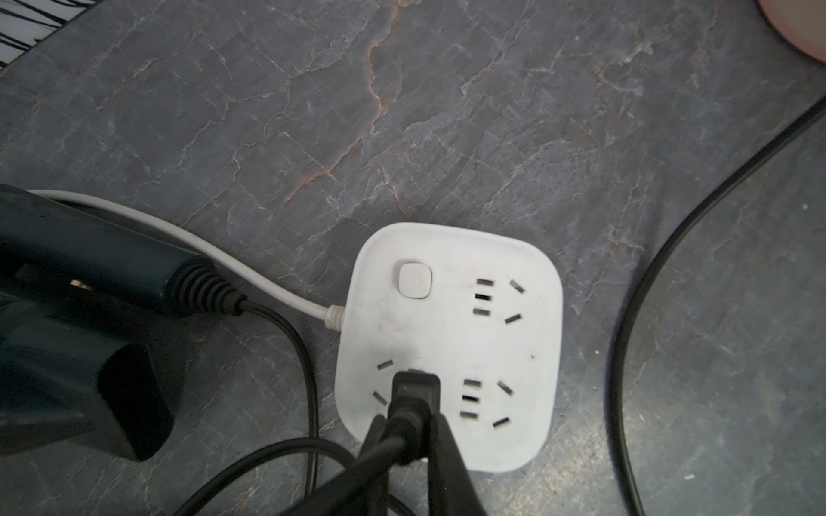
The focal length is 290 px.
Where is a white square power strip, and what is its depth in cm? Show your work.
Position in the image: (454, 298)
Opposite edges: (342, 330), (558, 362)
Size in the image = sqrt((558 - 342)**2 + (362 - 330)**2) = 218 px
Real size ~ 9.7 cm
Distance from the camera = focal length * real size / size in the image = 290 * 9.7 / 218 = 12.9 cm
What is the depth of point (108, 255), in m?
0.14
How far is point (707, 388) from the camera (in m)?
0.15
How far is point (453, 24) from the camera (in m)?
0.18
